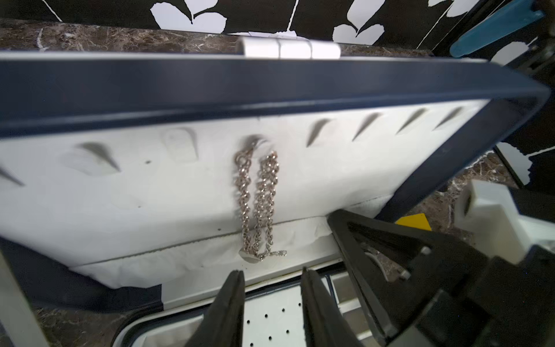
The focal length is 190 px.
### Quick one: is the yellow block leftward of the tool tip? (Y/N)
N

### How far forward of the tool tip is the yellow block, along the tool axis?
Approximately 16.4 cm

